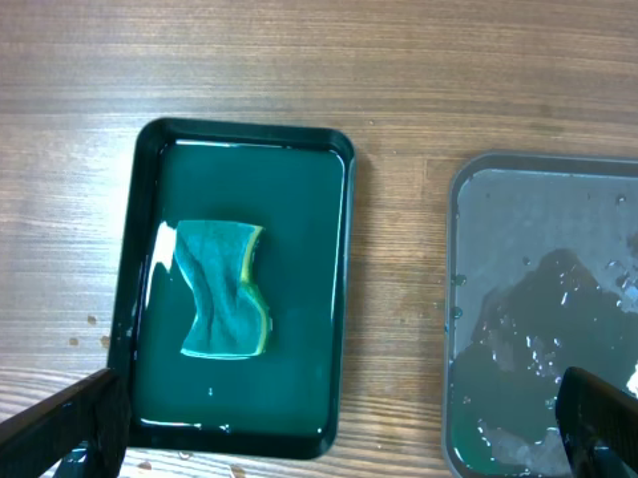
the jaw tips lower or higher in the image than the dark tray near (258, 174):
Lower.
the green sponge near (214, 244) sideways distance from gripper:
0.109 meters left.
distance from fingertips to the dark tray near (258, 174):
0.328 meters.
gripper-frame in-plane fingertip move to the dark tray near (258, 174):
0.079 meters left, then 0.049 meters down.
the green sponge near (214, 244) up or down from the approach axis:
Down.
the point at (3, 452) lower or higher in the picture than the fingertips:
Lower.
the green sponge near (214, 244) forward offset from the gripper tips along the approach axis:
0.256 meters.
